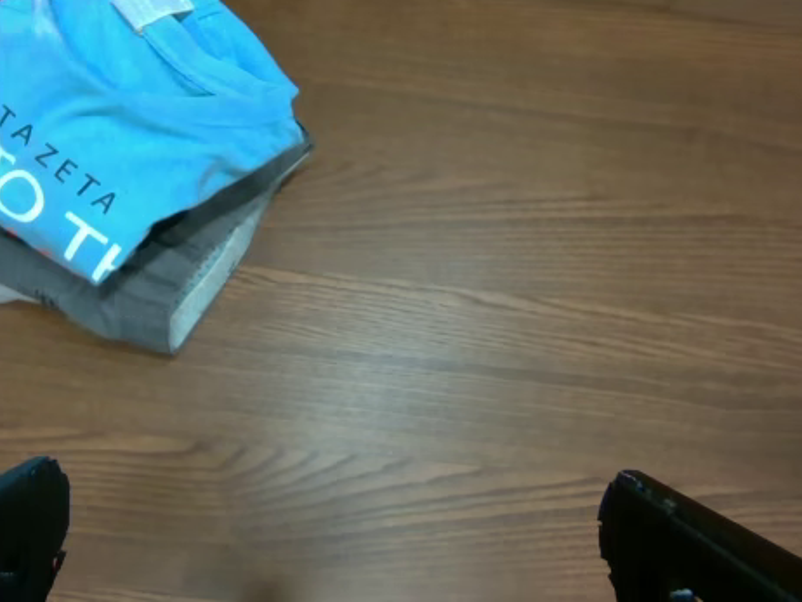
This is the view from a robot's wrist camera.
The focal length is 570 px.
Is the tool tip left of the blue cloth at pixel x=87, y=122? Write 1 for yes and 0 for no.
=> 0
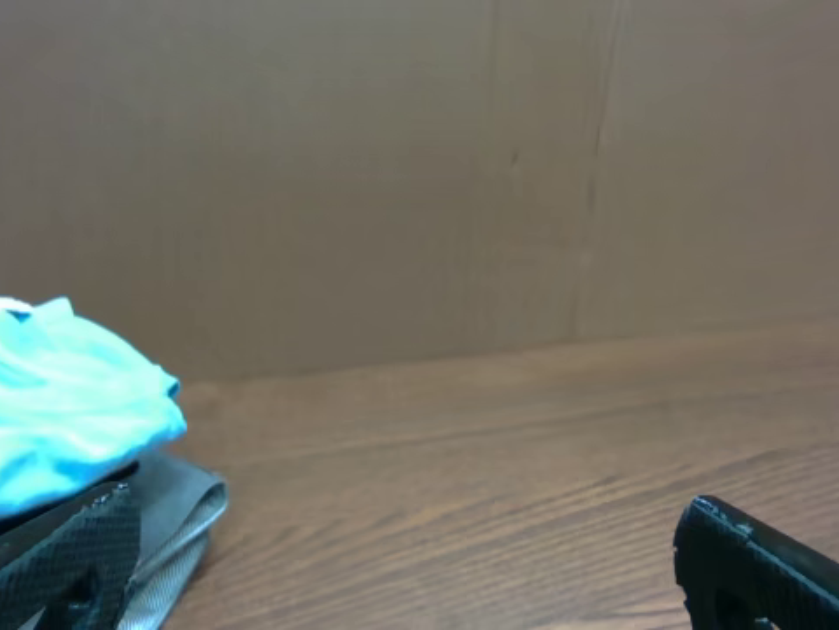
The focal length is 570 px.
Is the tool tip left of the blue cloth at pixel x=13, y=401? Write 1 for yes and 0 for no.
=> 0
